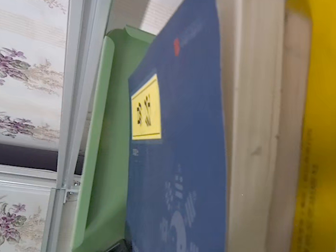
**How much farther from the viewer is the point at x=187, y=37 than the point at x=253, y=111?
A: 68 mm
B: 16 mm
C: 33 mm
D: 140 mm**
C: 33 mm

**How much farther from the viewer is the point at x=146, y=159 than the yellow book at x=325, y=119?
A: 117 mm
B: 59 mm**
A: 117 mm

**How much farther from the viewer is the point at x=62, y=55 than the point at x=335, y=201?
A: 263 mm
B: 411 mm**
B: 411 mm

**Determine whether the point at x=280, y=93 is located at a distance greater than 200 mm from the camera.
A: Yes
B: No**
B: No

